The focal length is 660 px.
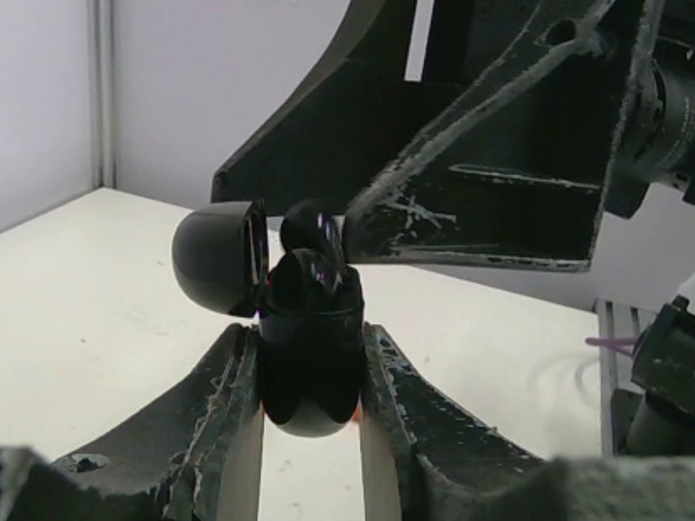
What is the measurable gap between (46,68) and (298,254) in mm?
838

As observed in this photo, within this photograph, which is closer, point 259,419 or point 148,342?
point 259,419

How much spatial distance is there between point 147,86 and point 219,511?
36.78 inches

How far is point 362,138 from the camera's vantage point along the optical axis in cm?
23.1

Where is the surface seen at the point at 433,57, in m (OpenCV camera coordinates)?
(0.032, -0.075, 0.246)

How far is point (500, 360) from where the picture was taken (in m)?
0.68

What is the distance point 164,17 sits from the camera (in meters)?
0.88

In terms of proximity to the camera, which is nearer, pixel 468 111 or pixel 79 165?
pixel 468 111

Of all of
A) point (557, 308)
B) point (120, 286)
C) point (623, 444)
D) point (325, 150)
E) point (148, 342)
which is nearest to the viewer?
point (325, 150)

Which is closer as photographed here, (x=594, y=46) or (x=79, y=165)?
(x=594, y=46)

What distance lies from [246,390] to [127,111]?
935mm

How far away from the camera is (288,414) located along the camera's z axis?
129mm

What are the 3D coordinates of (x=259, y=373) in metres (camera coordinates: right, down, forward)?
(-0.017, 0.021, 0.124)

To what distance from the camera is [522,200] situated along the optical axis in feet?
0.61

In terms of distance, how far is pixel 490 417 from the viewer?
0.59 m

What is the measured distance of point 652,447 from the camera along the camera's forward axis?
535 mm

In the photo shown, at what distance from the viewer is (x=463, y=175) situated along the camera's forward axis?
17.0 cm

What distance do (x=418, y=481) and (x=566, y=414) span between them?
596mm

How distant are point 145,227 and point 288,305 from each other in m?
0.77

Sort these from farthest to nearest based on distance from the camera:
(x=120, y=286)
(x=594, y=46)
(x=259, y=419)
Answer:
(x=120, y=286), (x=594, y=46), (x=259, y=419)

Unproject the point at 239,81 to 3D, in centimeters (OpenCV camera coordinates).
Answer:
(-14.6, -24.2, 88.5)

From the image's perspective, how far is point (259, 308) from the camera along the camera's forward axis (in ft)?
0.41

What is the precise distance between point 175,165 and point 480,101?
848mm
